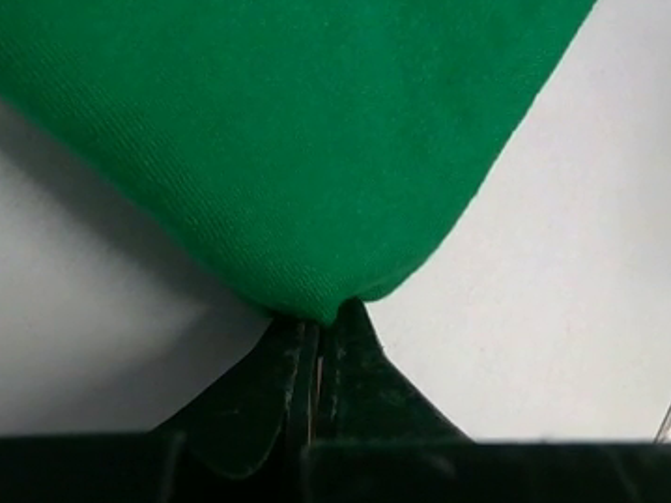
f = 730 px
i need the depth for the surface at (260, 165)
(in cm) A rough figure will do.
Depth: 11 centimeters.
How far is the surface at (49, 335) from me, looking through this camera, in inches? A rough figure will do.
It's roughly 4 inches from the lens.
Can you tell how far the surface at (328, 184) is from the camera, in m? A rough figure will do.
About 0.12 meters.
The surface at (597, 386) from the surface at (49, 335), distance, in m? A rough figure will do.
About 0.22 meters apart.
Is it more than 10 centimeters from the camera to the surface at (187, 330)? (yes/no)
yes
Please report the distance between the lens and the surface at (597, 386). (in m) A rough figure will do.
Approximately 0.28 meters.
